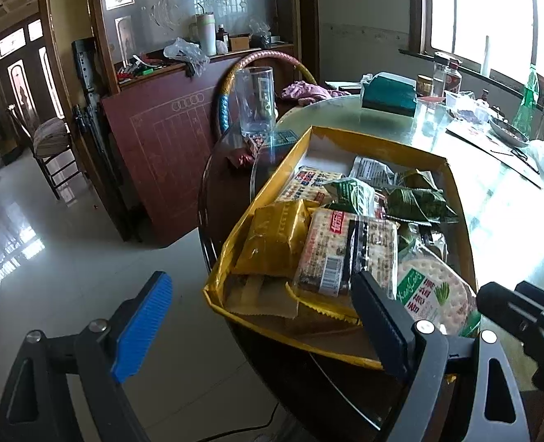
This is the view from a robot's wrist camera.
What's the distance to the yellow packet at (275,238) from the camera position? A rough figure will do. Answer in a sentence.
It's 0.19 meters away.

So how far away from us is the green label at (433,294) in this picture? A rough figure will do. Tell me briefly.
0.15 meters from the camera.

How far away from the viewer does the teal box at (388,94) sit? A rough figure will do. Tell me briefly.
Estimated at 0.50 meters.

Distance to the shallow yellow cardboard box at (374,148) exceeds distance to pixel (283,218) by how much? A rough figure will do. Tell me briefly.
Roughly 0.14 meters farther from the camera.

